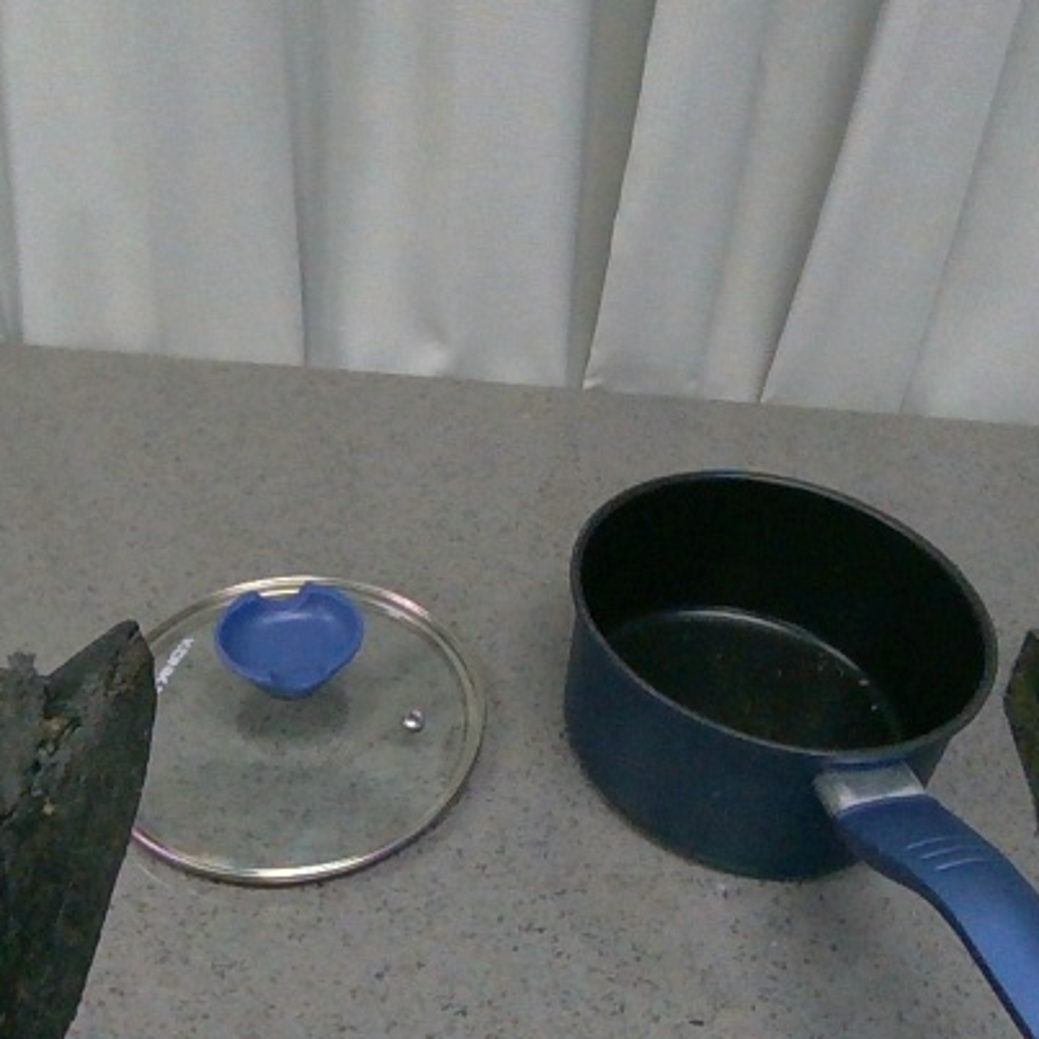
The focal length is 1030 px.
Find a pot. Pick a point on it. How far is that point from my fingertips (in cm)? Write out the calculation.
Where the fingertips would meet: at (579, 659), depth ≈ 10.2 cm
Pot: at (782, 656), depth ≈ 50.4 cm
Forward = object depth − fingertip depth = 50.4 − 10.2 = 40.2 cm
Right of the fingertips ≈ 14.0 cm
Down from the fingertips ≈ 7.2 cm
Distance = √(forward² + right² + down²) = √(40.2² + 14.0² + 7.2²) = 43.2 cm
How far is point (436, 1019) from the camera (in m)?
0.351
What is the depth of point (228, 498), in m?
0.596
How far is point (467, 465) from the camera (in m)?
0.638
